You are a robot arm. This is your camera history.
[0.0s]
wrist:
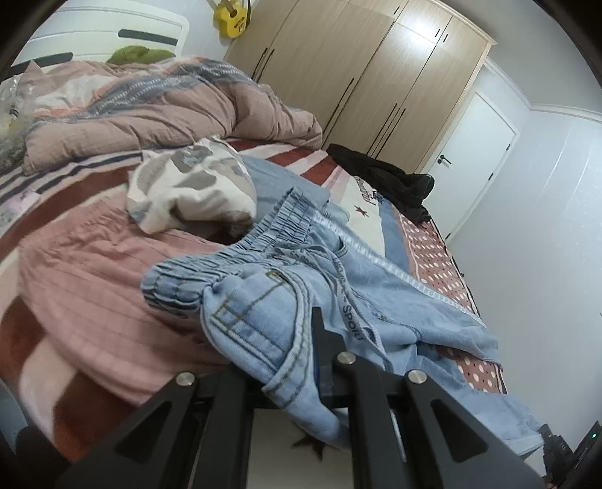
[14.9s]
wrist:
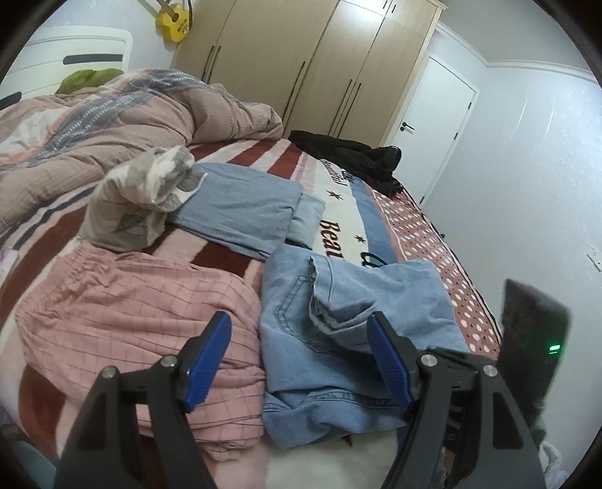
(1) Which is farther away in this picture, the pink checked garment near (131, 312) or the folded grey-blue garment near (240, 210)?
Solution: folded grey-blue garment
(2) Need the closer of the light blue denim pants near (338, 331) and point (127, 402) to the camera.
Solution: point (127, 402)
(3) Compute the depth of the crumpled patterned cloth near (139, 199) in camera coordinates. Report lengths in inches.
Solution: 8.5
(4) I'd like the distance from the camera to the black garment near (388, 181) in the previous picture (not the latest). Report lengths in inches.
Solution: 36.9
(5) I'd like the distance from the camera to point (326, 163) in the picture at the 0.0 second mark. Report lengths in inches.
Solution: 37.5
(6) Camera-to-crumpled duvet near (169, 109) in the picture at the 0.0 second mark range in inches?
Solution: 19.1
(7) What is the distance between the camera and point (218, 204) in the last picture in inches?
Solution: 14.6
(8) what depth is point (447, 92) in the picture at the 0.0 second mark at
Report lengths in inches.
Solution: 51.2
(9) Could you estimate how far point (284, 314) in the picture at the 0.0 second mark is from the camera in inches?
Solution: 3.4
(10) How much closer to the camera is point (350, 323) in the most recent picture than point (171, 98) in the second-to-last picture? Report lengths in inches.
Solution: 12.0
